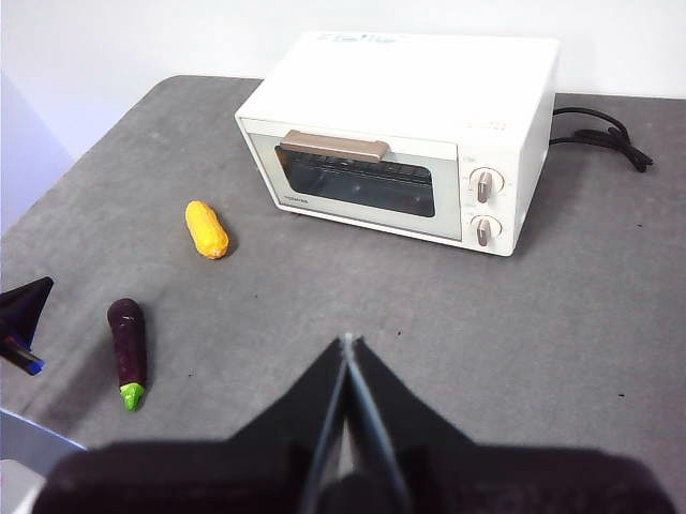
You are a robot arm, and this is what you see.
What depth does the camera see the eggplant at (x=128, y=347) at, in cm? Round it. 63 cm or so.
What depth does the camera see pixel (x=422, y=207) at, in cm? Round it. 62 cm or so.
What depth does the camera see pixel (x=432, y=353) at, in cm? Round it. 58 cm or so.
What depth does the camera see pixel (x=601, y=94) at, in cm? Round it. 82 cm or so.
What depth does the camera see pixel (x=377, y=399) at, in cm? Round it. 9 cm or so.
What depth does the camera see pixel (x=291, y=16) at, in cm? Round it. 93 cm or so.
